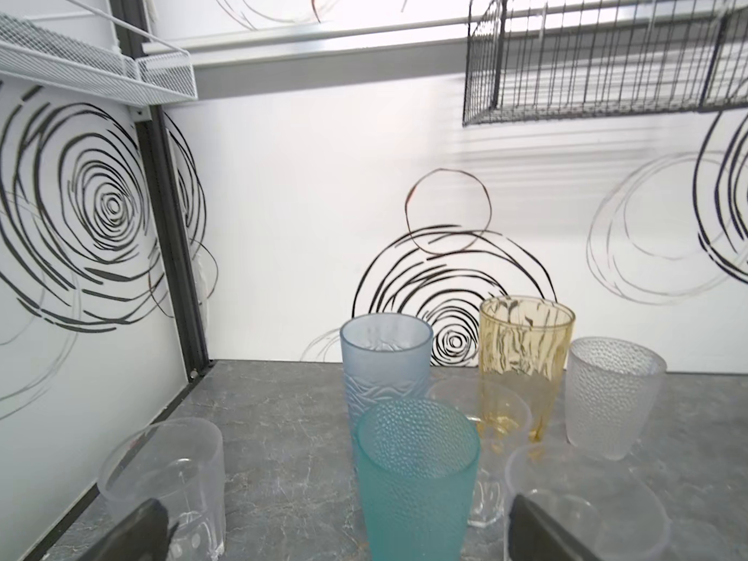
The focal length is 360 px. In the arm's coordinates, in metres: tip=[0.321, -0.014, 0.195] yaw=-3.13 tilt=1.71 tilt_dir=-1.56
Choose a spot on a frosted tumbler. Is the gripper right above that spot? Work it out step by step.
Frosted tumbler: pixel (167, 465)
Spot straight below the gripper: below the picture
Offset right in the picture ≈ -0.148 m
Offset up in the picture ≈ 0.181 m
Picture right, in the arm's axes = (cos(yaw), sin(yaw)) = (cos(-3.13), sin(-3.13)) = (-1.000, -0.012)
Picture up, in the arm's axes = (-sin(yaw), cos(yaw)) = (0.012, -1.000)
Move = offset right × picture right + offset up × picture up = -0.148 × (-1.000, -0.012) + 0.181 × (0.012, -1.000) = (0.150, -0.179) m
Target = tip + move = (0.321, -0.014) + (0.150, -0.179) = (0.471, -0.193) m
Distance to move = √(0.150² + (-0.179)²) = 0.234 m
Lined up (within 0.02 m)? 0.234 ≥ 0.02, so no
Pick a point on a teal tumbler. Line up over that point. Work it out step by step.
Teal tumbler: pixel (416, 438)
Spot straight below the gripper: below the picture
Offset right in the picture ≈ 0.058 m
Offset up in the picture ≈ 0.161 m
Picture right, in the arm's axes = (cos(yaw), sin(yaw)) = (cos(-3.13), sin(-3.13)) = (-1.000, -0.012)
Picture up, in the arm's axes = (-sin(yaw), cos(yaw)) = (0.012, -1.000)
Move = offset right × picture right + offset up × picture up = 0.058 × (-1.000, -0.012) + 0.161 × (0.012, -1.000) = (-0.056, -0.162) m
Target = tip + move = (0.321, -0.014) + (-0.056, -0.162) = (0.265, -0.176) m
Distance to move = √((-0.056)² + (-0.162)²) = 0.171 m
Lined up to begin with (within 0.02 m)? 0.171 ≥ 0.02, so no
